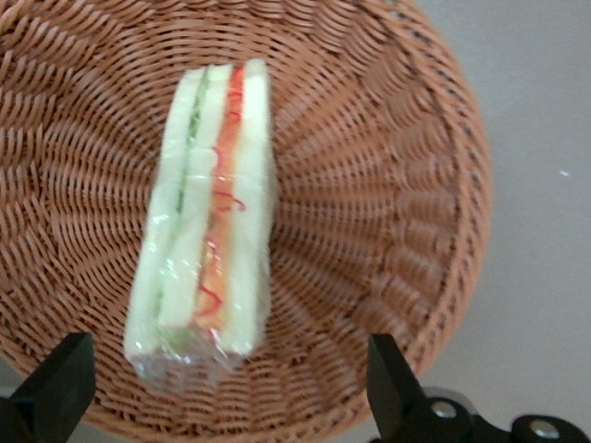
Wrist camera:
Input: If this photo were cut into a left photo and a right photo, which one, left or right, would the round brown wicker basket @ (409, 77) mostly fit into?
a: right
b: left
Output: a
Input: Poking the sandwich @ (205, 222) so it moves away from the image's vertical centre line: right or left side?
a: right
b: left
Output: a
